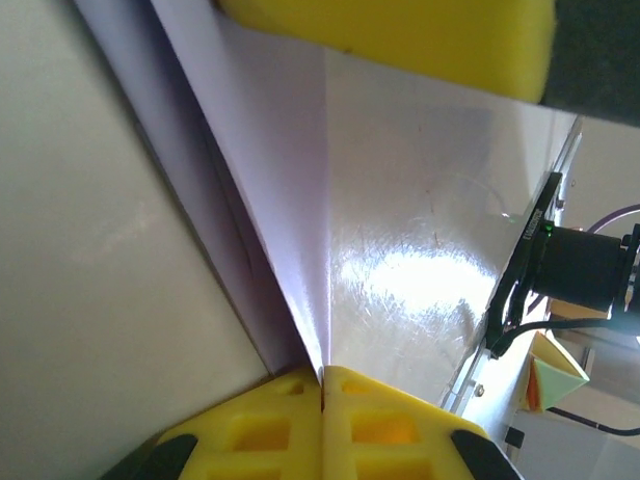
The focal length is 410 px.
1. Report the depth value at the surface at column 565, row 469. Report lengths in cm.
109.9
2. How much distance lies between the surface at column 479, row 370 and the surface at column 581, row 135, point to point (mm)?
429
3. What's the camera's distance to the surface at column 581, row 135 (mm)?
560
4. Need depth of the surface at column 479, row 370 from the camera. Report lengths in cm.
30.1
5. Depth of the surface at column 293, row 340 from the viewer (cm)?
9.3
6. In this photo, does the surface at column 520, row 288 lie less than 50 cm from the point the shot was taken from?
yep
